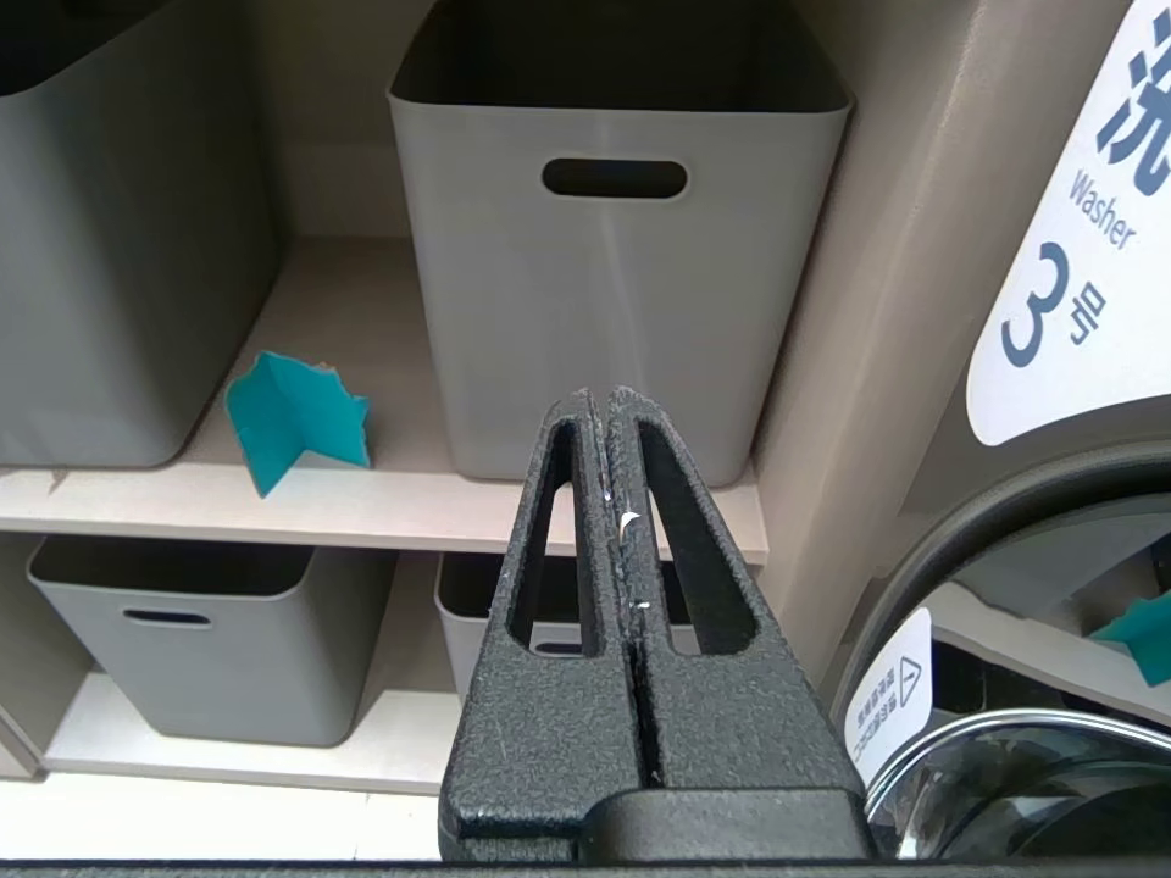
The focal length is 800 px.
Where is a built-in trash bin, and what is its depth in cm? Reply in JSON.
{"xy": [227, 626], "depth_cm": 71.3}
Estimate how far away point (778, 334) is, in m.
0.51
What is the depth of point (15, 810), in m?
0.87
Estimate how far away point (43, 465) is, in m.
0.63
